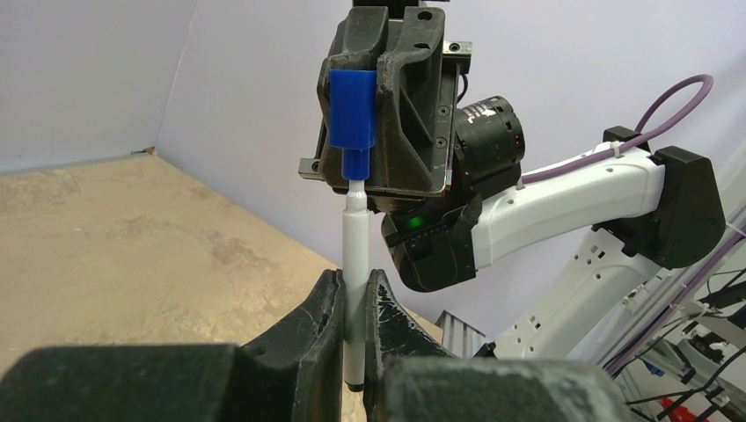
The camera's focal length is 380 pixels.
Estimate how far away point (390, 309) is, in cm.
10.2
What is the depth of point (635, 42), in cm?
59.5
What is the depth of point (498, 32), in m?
0.633
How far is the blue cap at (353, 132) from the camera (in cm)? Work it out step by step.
True size: about 3.2 cm
Edges: (353, 70), (353, 179)
Size in pixels = 179 - 70 = 109 px
Depth = focal length * true size / size in pixels = 380 * 3.2 / 109 = 11.2 cm
